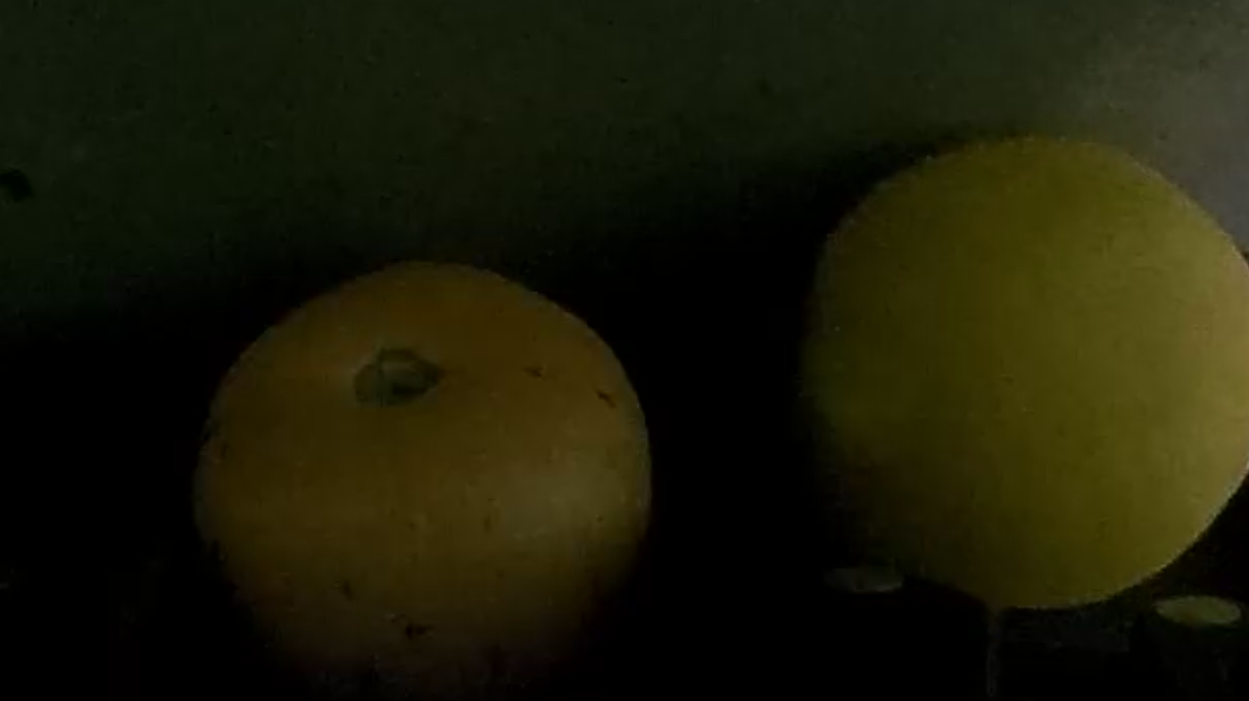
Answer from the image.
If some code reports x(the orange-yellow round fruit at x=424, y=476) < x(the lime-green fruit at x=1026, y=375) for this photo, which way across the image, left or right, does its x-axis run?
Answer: right
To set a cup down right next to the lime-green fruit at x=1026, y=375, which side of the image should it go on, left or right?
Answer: right
